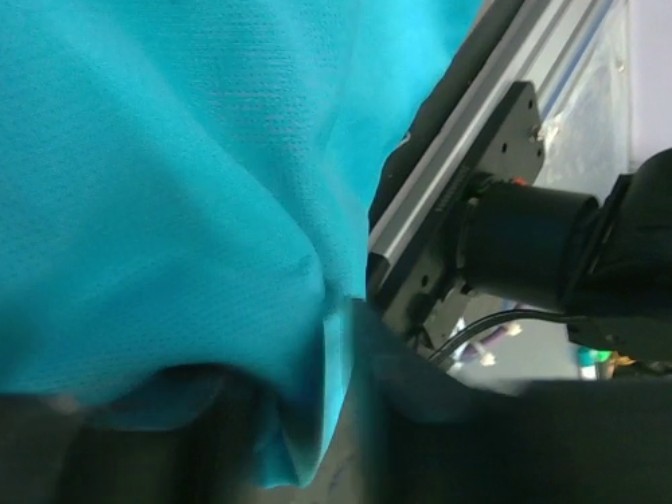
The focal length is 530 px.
Input: Please report how much more distance separates the camera from point 530,262 than from point 84,164. Measure in cm.
Output: Taking point 84,164 as the reference, point 530,262 is farther away by 16.9 centimetres.
Input: Estimate how far from the lens point 428,484 is. Measure in cm.
Output: Relative to the camera, point 428,484 sits at a depth of 7.3 centimetres.
Input: Is point 442,188 farther from the camera than the teal t-shirt at 129,131?
Output: Yes.
Input: How far does point 606,93 lie from the point of view of this shot (cm)?
Output: Measured from the camera, point 606,93 is 45.5 centimetres away.
Input: Give the depth of point 120,62 relative to the camera. Measure in cm.
Output: Point 120,62 appears at a camera distance of 8.8 centimetres.
Input: Work out how far point 219,30 is from the camera's viewpoint. Measure in cm.
Output: In camera coordinates, point 219,30 has a depth of 10.0 centimetres.
